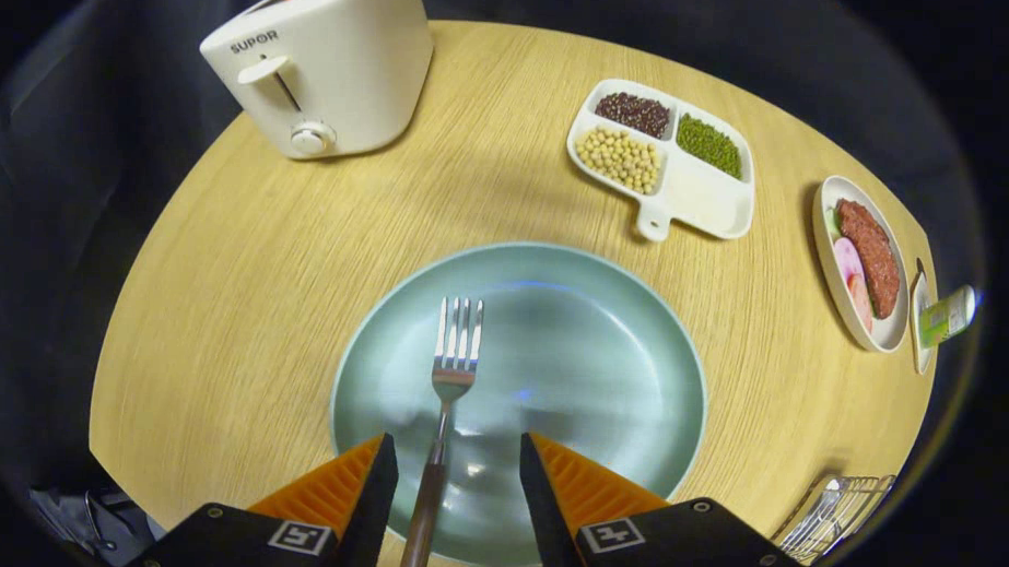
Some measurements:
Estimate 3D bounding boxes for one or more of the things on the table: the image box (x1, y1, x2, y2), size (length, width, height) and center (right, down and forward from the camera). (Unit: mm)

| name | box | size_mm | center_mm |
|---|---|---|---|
| white divided tray | [567, 79, 755, 241] | [181, 173, 22] | [139, -109, 264] |

